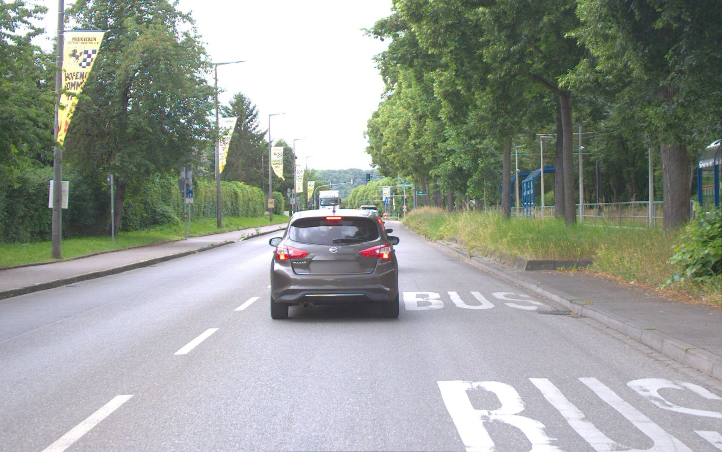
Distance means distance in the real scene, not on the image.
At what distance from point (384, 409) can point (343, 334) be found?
5.75 m

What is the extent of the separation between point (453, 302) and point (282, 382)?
9500mm

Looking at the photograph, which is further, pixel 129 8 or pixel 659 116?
pixel 129 8

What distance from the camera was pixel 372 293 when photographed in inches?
659

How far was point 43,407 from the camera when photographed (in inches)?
398

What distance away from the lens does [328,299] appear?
16.8 metres

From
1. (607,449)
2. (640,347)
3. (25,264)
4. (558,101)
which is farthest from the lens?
(558,101)

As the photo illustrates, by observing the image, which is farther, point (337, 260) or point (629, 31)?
point (629, 31)

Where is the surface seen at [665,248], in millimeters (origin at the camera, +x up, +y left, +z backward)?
(-483, -5460, -22912)

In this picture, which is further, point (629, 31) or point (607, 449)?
point (629, 31)

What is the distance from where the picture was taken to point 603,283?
23.6 meters

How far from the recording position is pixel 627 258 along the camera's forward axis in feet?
85.1

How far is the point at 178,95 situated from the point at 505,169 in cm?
1473

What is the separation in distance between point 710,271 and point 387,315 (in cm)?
537

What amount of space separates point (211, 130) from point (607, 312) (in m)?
42.3

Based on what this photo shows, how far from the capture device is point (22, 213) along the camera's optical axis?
1844 inches

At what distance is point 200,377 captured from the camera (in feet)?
38.3

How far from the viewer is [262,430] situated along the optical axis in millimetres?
8963

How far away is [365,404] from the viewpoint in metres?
10.1

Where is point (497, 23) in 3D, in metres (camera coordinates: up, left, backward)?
(4.63, -3.27, -30.32)

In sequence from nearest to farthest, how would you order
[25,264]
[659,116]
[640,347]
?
[640,347] → [659,116] → [25,264]

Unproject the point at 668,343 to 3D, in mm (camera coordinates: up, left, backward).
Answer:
(-1296, -3314, -13770)

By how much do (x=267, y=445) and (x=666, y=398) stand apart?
12.1 feet
